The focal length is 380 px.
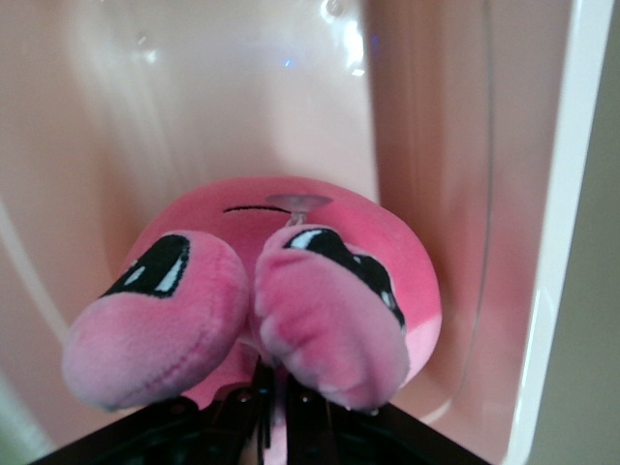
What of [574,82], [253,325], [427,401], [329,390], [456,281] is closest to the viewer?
[329,390]

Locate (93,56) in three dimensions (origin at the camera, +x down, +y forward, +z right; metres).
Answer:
(-0.104, 0.218, -0.129)

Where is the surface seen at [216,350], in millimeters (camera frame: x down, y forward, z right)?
(31, 98, -25)

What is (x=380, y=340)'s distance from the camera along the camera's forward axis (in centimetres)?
9.4

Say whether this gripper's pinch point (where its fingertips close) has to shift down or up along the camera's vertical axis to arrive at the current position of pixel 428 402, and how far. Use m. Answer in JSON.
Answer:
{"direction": "down", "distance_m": 0.050}

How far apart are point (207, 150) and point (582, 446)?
0.510m

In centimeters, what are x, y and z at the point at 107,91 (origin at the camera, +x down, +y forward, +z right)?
(-8.6, 22.4, -12.4)

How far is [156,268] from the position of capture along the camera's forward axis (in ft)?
0.345

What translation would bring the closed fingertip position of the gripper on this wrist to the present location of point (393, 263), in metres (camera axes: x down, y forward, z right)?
(-0.046, 0.008, 0.048)

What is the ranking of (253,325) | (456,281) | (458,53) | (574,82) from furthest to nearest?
(456,281) > (458,53) > (574,82) > (253,325)

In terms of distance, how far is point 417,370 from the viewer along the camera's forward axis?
187 mm

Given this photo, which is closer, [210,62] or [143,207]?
[210,62]

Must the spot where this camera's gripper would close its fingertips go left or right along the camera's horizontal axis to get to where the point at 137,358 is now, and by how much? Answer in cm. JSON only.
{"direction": "left", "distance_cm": 3.2}

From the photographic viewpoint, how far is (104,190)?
0.238 meters

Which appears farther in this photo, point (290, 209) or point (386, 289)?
point (290, 209)

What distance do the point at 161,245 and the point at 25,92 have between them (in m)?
0.170

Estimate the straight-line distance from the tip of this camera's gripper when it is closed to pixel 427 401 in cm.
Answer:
12.8

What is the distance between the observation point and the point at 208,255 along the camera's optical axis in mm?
110

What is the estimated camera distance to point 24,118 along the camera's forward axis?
209 millimetres

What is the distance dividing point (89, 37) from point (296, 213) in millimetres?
173

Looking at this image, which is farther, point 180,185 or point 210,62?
point 180,185

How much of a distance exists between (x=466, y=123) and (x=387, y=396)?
161 mm

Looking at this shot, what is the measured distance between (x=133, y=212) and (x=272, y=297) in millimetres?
191

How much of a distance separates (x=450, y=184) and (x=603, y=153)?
0.458ft

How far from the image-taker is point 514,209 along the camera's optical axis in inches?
6.78

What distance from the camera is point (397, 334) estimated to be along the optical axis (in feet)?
0.320

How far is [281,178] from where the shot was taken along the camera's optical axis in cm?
18.2
